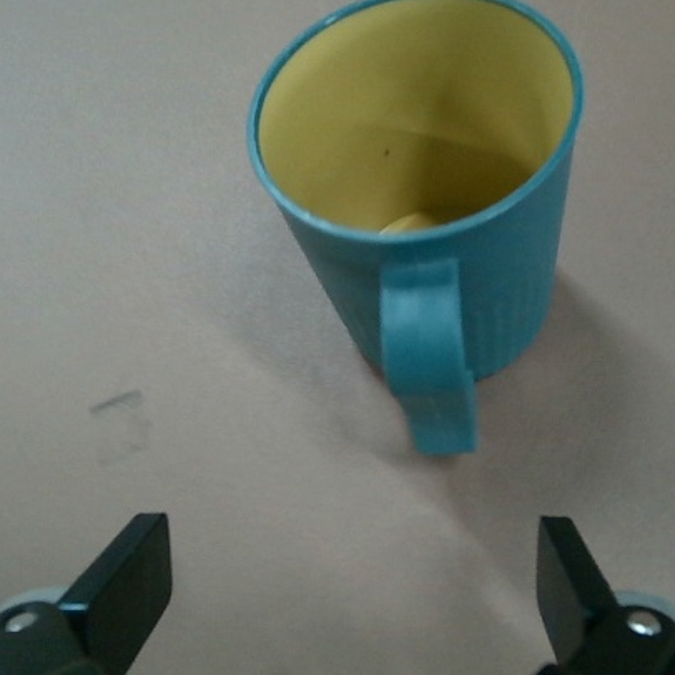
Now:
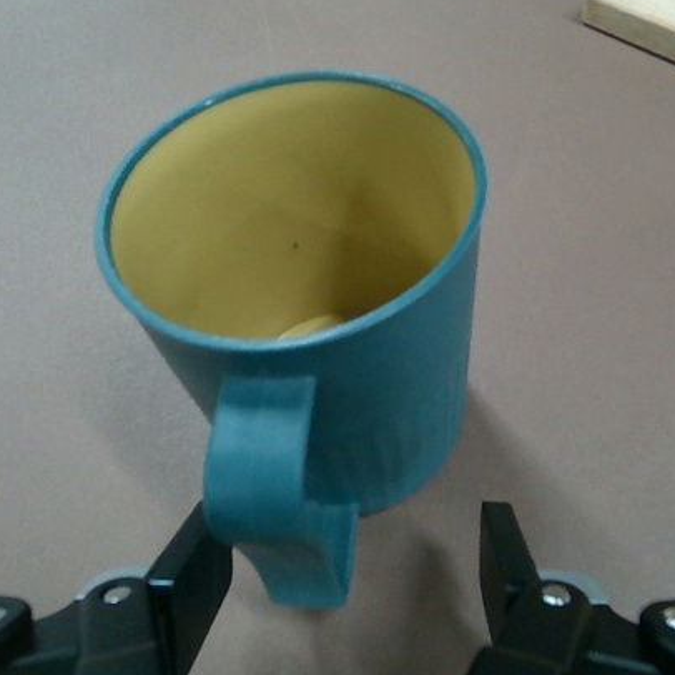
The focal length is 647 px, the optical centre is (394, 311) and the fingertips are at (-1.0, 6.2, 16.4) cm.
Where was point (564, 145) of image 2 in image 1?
[613, 25]
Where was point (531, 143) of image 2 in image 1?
[581, 27]
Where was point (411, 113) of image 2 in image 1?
[502, 20]
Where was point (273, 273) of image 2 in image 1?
[371, 179]
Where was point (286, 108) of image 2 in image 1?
[383, 26]
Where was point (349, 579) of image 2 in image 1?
[474, 432]
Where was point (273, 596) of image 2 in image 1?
[418, 445]
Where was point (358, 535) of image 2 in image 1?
[476, 397]
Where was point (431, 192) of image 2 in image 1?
[519, 88]
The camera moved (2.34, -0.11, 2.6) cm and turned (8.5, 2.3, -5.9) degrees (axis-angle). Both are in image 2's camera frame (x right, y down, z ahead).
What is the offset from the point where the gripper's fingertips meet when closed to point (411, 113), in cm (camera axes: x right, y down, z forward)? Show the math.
Same point in image 1: (502, 20)
Lens distortion: small
Corrected for the turn = (502, 20) rotated by (-8.5, -2.3, 5.9) degrees = (493, 141)
Shift in x = 493 - 411 = 82 px
Pixels from centre = 493 - 394 = 99 px
Depth = (focal length * move right - pixels from centre * move ahead) / shift = (647 * 2.34 - 99 * 2.6) / 82 = (1513.98 - 257.4) / 82 = 1256.58 / 82 = 15.3 cm
Right of the camera = (x - centre x) * depth / focal length = (411 - 394) * 15.3 / 647 = 0.4 cm
Down from the camera = (y - centre y) * depth / focal length = (113 - 311) * 15.3 / 647 = -4.7 cm
From the fingertips = (right, down, depth) - fingertips = (0.4, -4.7, 15.3) - (-1.0, 6.2, 16.4) = (1.4, -10.9, -1.1) cm
Between the fingers? no
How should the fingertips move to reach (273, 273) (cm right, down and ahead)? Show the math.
Same point in image 1: (371, 179)
Lens distortion: small
Corrected for the turn = (371, 179) rotated by (-8.5, -2.3, 5.9) degrees = (354, 273)
Shift in x = 354 - 273 = 81 px
Pixels from centre = 354 - 394 = -40 px
Depth = (focal length * move right - pixels from centre * move ahead) / shift = (647 * 2.34 - (-40) * 2.6) / 81 = (1513.98 - (-104)) / 81 = 1617.98 / 81 = 20.0 cm
Right of the camera = (x - centre x) * depth / focal length = (273 - 394) * 20.0 / 647 = -3.7 cm
Down from the camera = (y - centre y) * depth / focal length = (273 - 311) * 20.0 / 647 = -1.2 cm
From the fingertips = (right, down, depth) - fingertips = (-3.7, -1.2, 20.0) - (-1.0, 6.2, 16.4) = (-2.7, -7.4, 3.6) cm
Between the fingers? no
